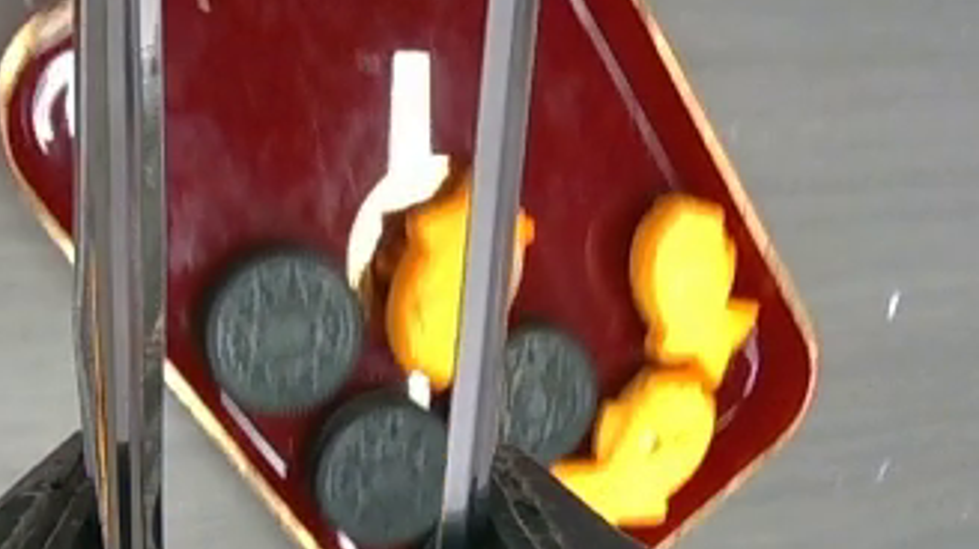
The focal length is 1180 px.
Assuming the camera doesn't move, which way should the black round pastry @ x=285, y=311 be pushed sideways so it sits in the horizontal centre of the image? right
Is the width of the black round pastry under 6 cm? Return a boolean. true
